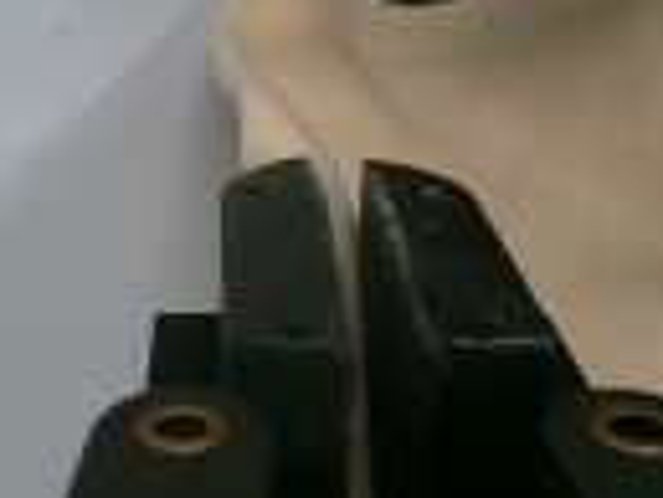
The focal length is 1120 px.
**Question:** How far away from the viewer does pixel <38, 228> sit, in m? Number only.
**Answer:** 0.136

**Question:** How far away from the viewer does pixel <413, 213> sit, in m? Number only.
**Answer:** 0.089

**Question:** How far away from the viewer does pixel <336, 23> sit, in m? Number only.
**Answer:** 0.154

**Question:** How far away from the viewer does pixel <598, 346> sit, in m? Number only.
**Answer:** 0.140

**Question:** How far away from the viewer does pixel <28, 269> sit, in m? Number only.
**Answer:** 0.134

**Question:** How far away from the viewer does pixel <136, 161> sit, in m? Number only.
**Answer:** 0.144

